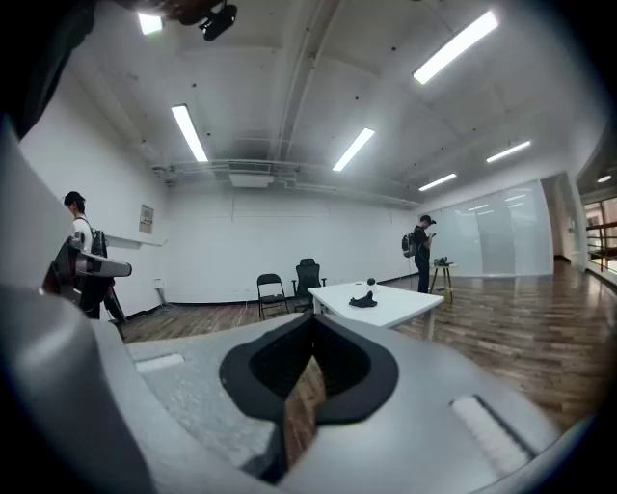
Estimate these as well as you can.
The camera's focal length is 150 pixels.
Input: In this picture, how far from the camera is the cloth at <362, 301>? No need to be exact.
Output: 73 cm, roughly.
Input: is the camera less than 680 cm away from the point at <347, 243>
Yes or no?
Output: Yes
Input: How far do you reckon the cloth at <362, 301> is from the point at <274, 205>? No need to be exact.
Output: Just about 316 cm.
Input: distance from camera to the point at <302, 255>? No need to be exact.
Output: Approximately 349 cm.
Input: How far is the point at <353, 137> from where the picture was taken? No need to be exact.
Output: I'd estimate 266 cm.
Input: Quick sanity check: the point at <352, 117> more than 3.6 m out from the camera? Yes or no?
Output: No
